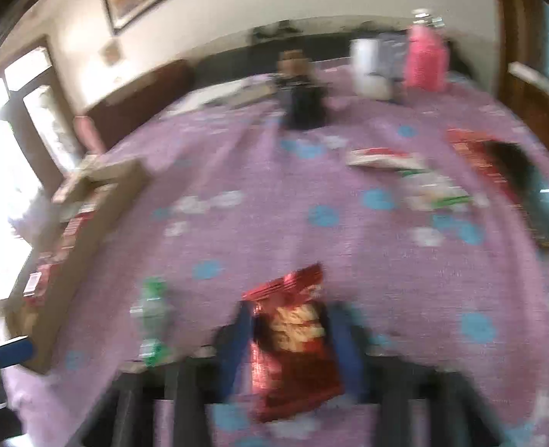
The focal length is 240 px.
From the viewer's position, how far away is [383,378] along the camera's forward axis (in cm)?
5.6

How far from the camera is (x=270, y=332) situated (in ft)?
0.336

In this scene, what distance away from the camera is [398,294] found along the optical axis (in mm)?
119

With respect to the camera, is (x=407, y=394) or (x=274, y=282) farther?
(x=274, y=282)

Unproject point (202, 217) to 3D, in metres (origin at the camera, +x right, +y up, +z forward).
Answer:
(-0.065, 0.006, 0.207)

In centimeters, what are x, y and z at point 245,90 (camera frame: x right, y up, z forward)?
(-7.2, 31.2, 49.0)

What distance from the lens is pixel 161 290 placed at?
6.33 inches

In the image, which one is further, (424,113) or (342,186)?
(424,113)

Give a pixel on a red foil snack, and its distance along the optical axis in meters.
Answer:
(295, 350), 0.094 meters

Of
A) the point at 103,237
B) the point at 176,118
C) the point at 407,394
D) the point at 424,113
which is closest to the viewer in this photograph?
the point at 407,394

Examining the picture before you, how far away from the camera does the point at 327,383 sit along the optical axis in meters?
0.083

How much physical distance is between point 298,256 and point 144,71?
2.506 metres

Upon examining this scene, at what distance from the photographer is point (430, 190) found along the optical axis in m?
0.157

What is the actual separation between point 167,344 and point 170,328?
1.2 cm

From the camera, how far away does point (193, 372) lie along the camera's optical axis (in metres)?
0.062

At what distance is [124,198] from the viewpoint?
253mm

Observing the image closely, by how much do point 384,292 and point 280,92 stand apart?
0.823 feet

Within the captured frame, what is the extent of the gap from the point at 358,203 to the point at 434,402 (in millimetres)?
149
